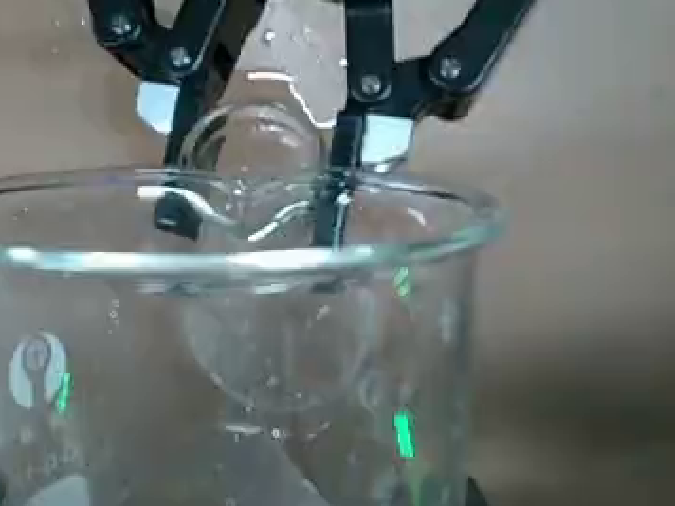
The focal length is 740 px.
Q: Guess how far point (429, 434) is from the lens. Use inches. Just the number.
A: 10.7
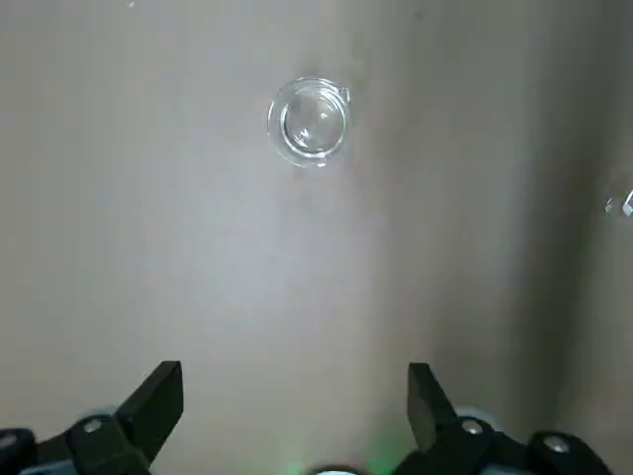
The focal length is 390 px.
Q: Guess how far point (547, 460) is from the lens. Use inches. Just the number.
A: 3.3
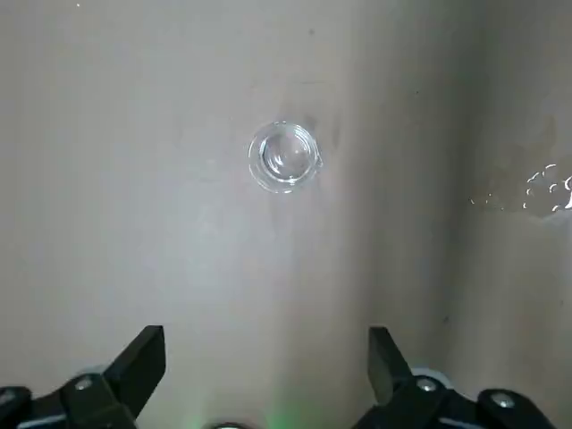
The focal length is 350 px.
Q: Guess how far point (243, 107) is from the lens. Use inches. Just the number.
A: 21.7
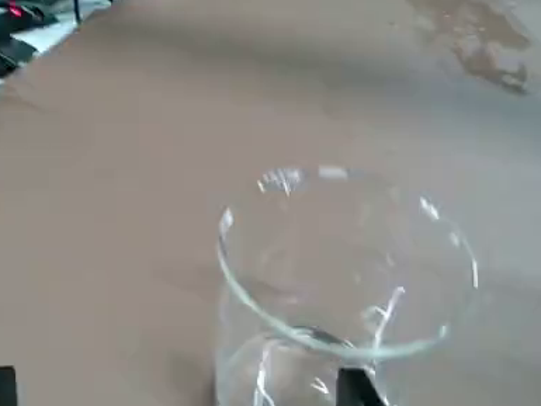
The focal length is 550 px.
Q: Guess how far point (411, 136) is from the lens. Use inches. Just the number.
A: 19.1
